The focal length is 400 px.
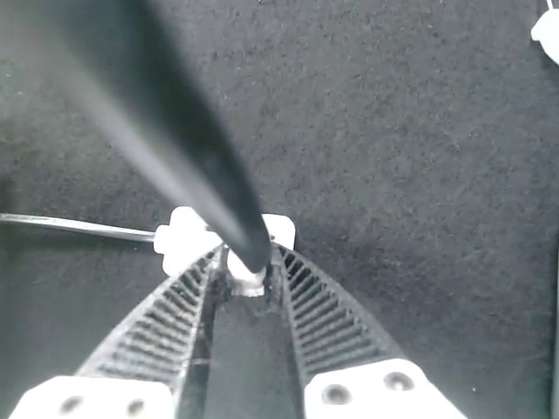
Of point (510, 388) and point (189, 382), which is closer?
point (189, 382)

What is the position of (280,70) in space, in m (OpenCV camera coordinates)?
(0.003, -0.060, 0.179)

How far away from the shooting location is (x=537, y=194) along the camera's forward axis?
6.33 inches

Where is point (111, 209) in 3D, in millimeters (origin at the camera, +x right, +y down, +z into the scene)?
(-72, 3, 176)

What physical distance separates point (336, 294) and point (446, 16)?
143 mm

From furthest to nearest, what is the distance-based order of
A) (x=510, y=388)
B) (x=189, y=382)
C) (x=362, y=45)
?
1. (x=362, y=45)
2. (x=510, y=388)
3. (x=189, y=382)

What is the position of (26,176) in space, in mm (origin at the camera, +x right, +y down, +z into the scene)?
(-114, -12, 183)

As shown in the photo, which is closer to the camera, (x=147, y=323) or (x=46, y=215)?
(x=147, y=323)

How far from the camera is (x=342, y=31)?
0.180 m

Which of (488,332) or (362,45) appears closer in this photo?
(488,332)

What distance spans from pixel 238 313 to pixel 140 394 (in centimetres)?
9.2

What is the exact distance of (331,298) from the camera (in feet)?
0.334

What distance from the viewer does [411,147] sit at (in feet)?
0.552

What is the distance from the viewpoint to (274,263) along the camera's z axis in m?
0.118

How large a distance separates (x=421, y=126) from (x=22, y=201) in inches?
7.10

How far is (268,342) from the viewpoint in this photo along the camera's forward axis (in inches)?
6.35

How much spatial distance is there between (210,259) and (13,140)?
0.434 ft

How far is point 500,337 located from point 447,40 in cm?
12.5

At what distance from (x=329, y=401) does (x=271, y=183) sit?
0.352 feet

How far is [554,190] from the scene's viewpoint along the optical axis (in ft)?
0.527

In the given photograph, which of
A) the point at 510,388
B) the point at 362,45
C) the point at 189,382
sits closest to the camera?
the point at 189,382

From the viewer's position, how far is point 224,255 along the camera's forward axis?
121 millimetres

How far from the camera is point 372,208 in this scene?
0.166m
